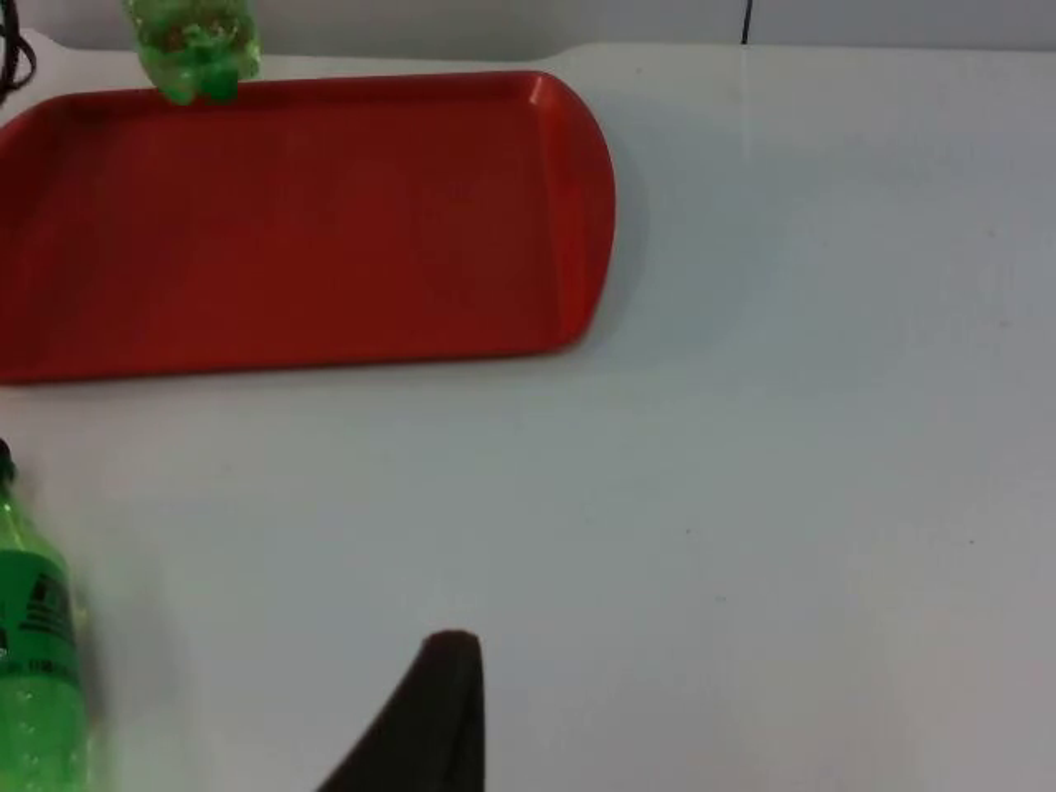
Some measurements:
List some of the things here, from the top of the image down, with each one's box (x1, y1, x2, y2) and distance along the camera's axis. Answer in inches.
- green plastic bottle: [124, 0, 261, 104]; 21.2 in
- red tray: [0, 73, 615, 383]; 23.8 in

